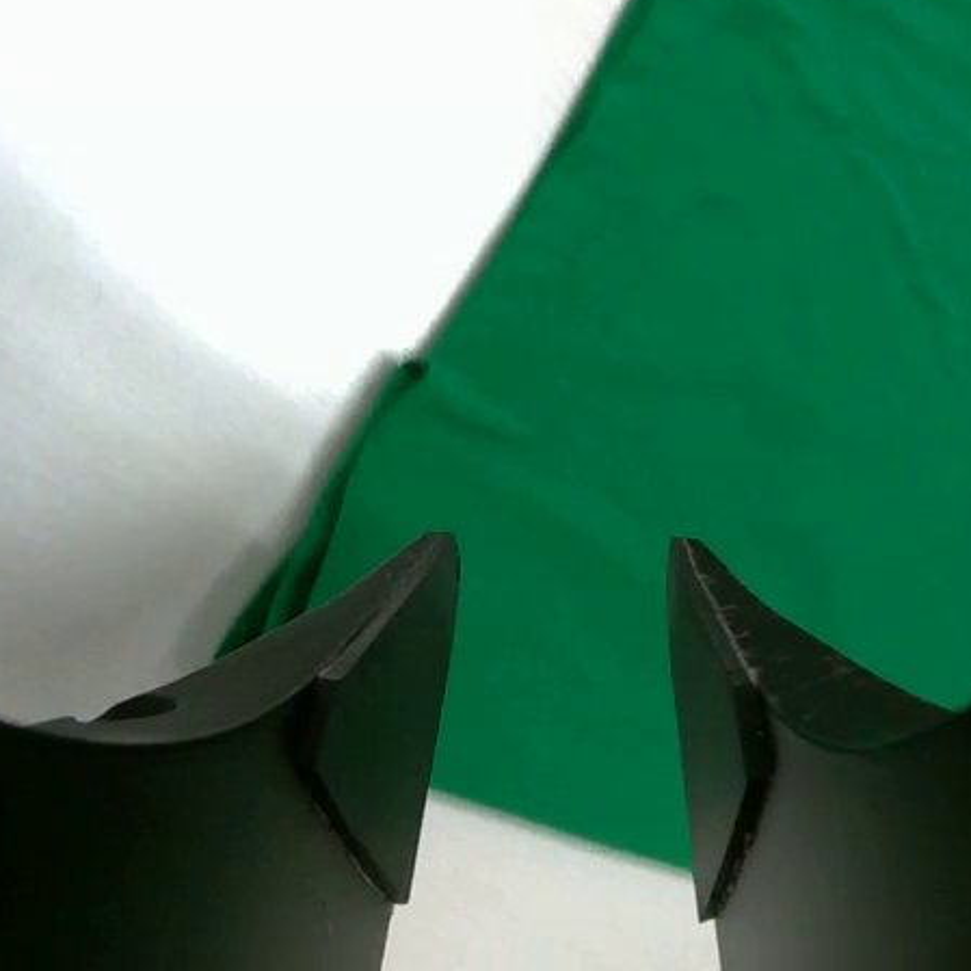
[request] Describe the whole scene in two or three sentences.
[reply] A piece of green cloth lies on a white surface, running out of frame at the top and right. Two dark gripper jaws come in from the bottom corners, open and positioned over the lower part of the cloth. There's a bright glare patch on the white surface at the upper left.
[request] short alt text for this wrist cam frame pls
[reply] Gripper jaws over green fabric
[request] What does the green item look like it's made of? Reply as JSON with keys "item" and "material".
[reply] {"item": "green item", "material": "fabric"}
[request] Should the end effector go left or right so it's aligned with the green t-shirt at (844, 366)?
[reply] right
[request] How far away from the viewer does the green t-shirt at (844, 366) sit? (in centimeters) No need to be exact. Just the number.
[reply] 31
